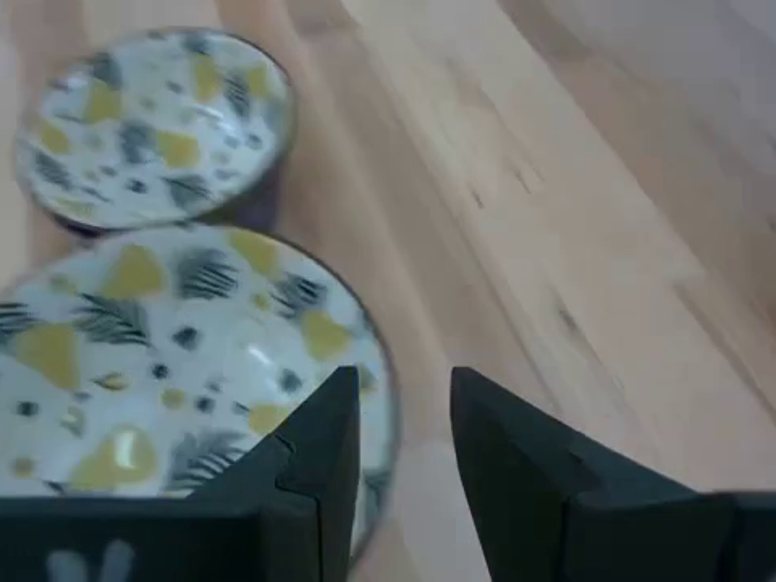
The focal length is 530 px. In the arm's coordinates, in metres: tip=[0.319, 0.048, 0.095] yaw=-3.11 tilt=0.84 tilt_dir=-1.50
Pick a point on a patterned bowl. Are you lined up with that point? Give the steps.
Patterned bowl: pixel (156, 131)
Where the gripper would land, going straight down: (393, 472)
Offset right in the image ≈ -0.121 m
Offset up in the image ≈ 0.170 m
Image right, in the arm's axes = (cos(yaw), sin(yaw)) = (cos(-3.11), sin(-3.11)) = (-1.000, -0.032)
Image up, in the arm's axes = (-sin(yaw), cos(yaw)) = (0.032, -1.000)
Move = offset right * image right + offset up * image up = -0.121 * (-1.000, -0.032) + 0.170 * (0.032, -1.000) = (0.126, -0.166) m
New position = tip + move = (0.319, 0.048) + (0.126, -0.166) = (0.445, -0.118) m
Distance to move = sqrt(0.126^2 + (-0.166)^2) = 0.208 m
Lined up (within 0.02 m)? 0.208 >= 0.02, so no
